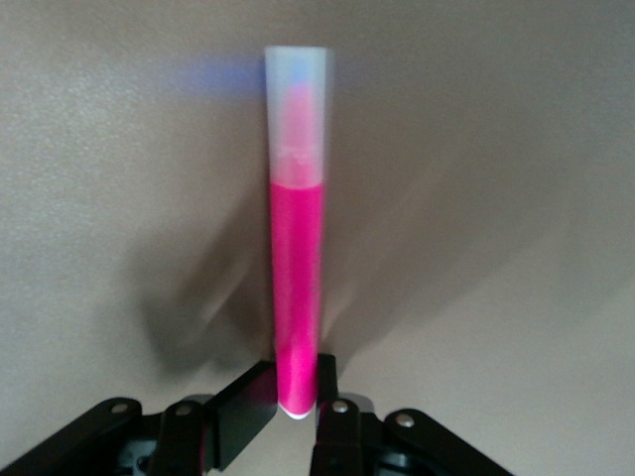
Query: farther from camera: the surface at column 500, row 336 or the surface at column 550, row 27?
Result: The surface at column 500, row 336, it's more distant.
Query: Pick the farther one: the surface at column 573, row 361 or the surface at column 411, row 16.
Result: The surface at column 573, row 361 is farther.
Query: Let me know the depth of the surface at column 208, row 226.
Result: About 120 millimetres.
Query: Along the viewing direction, how far away is the surface at column 56, row 327?
Result: 124 millimetres, roughly.
Query: Report the point-to-point distance between the surface at column 56, row 327 and the surface at column 218, row 227.
Result: I get 64 millimetres.
